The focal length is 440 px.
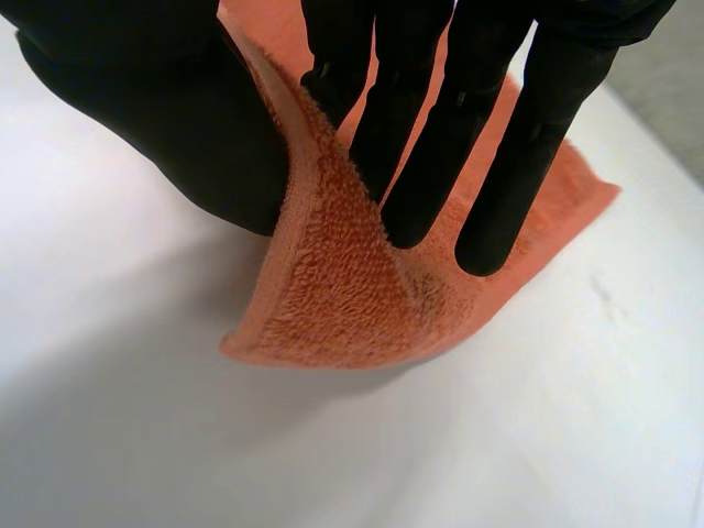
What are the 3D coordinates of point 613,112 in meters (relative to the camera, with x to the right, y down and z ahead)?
(0.320, -0.178, 0.518)

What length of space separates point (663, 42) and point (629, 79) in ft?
0.16

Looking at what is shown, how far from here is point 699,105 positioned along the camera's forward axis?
524 millimetres

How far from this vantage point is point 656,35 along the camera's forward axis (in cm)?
52.5

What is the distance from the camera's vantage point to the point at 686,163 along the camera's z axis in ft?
1.81

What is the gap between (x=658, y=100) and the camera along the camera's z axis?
0.55m

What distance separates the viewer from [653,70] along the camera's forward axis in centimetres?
54.0

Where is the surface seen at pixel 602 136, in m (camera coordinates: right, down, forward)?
(0.271, -0.132, 0.459)

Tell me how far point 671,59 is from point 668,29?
0.04 meters

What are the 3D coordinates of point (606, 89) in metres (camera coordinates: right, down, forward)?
(0.337, -0.223, 0.559)

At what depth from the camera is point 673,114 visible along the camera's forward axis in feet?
1.78

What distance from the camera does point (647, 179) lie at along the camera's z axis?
45.2cm

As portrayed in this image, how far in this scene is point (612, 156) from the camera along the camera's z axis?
1.449 ft

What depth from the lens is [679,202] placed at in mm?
457
